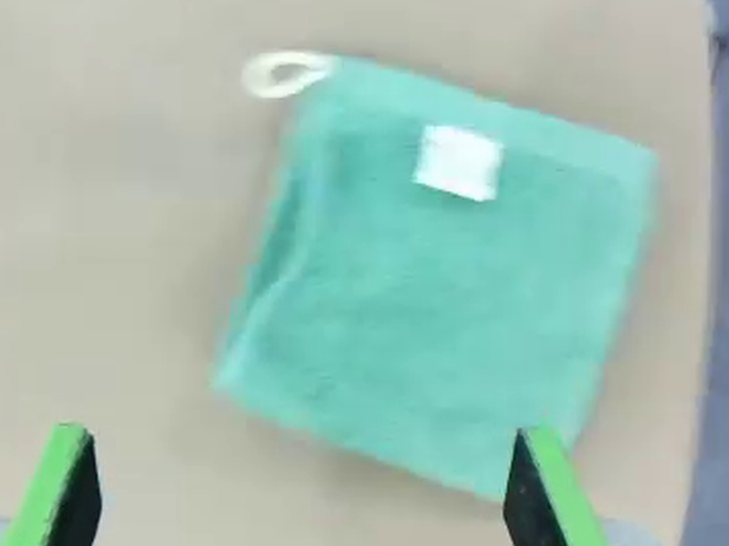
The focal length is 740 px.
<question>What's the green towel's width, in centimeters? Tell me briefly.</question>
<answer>16.7 cm, roughly.</answer>
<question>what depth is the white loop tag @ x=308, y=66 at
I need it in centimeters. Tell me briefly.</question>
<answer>About 35.7 cm.</answer>
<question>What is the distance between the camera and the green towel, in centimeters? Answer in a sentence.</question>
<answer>The camera is 31.7 cm from the green towel.</answer>
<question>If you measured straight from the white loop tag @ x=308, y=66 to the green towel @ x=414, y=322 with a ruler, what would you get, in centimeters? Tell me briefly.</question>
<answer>Looks like 13.5 cm.</answer>
